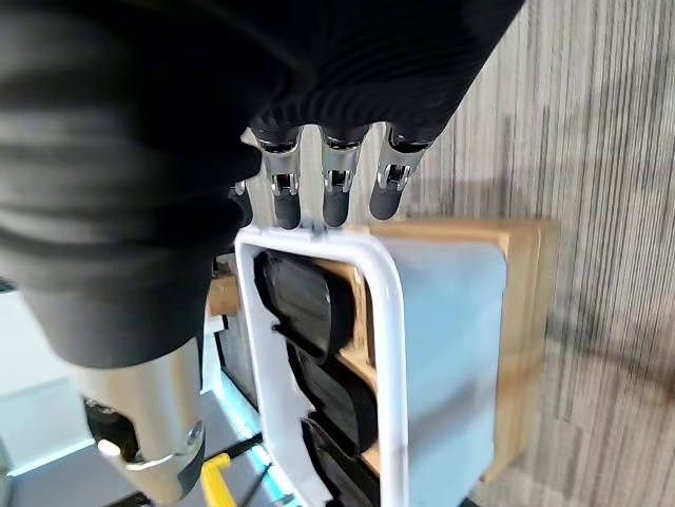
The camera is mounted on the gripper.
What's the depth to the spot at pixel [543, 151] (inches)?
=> 17.5 in.
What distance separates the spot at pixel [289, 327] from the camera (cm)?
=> 51.8 cm.
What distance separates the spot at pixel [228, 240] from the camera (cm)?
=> 6.8 cm.
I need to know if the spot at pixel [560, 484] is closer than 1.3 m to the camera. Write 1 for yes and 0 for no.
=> 1
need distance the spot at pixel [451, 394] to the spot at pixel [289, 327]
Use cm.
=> 24.9 cm.
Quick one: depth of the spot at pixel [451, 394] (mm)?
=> 375 mm.
